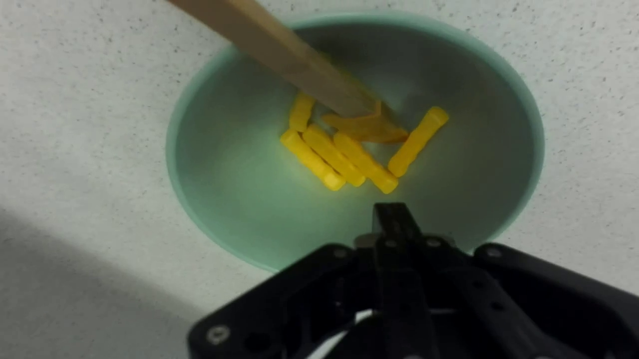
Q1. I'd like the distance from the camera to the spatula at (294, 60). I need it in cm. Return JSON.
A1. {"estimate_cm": 12.1}

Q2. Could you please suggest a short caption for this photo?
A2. Yellow sticks and a wooden utensil in a bowl

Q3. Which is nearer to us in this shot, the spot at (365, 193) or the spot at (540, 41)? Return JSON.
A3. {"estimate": "spot at (540, 41)"}

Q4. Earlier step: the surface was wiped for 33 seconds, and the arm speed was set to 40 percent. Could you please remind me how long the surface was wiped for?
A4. The surface was wiped for 33 seconds.

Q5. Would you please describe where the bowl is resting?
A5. The bowl is on a pale, speckled surface.

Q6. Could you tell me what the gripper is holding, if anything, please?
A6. Nothing that can be seen

